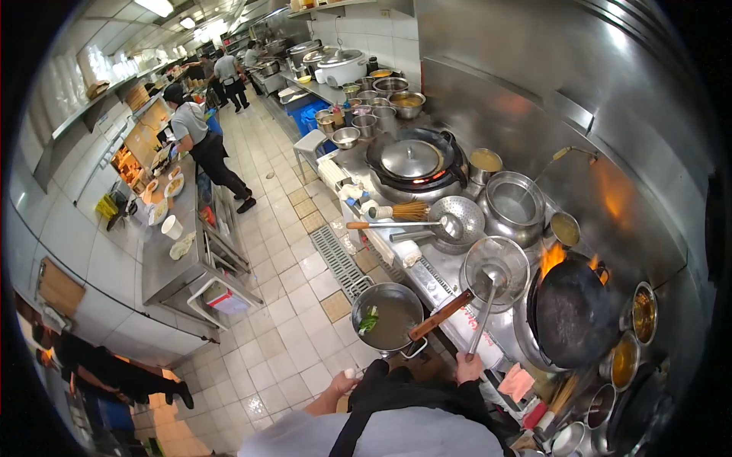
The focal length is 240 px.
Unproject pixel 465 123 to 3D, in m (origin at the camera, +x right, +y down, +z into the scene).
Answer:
(0.647, -0.679, 1.309)

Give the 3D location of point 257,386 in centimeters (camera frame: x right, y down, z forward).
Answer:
(-78.5, 114.6, 127.3)

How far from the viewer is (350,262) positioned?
179.6 cm

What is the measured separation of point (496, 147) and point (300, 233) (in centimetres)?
167.3

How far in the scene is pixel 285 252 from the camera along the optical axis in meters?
1.904

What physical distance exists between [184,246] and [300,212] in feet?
3.849

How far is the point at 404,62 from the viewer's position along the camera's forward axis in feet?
4.941

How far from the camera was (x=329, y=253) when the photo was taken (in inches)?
73.39

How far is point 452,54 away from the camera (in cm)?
118.7

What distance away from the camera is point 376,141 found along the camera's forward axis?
1.129m

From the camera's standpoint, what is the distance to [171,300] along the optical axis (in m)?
1.151

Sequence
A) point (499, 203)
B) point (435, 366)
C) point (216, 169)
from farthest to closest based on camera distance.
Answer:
1. point (216, 169)
2. point (435, 366)
3. point (499, 203)

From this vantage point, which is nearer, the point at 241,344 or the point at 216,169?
the point at 241,344

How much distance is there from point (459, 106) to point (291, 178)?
177.8 centimetres

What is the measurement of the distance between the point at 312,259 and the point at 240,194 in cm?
105.2

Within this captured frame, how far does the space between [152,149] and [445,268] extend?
10.400 ft

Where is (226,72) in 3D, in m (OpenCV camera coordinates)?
(-2.332, -2.604, 2.749)

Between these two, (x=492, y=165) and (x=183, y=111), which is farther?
(x=183, y=111)

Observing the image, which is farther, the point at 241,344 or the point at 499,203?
the point at 241,344

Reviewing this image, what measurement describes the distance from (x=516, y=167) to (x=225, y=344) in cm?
245.9

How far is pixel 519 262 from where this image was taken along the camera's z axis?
2.902 ft

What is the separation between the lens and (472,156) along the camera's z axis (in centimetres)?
111.0

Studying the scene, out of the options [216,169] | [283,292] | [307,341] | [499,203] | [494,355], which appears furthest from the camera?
[216,169]
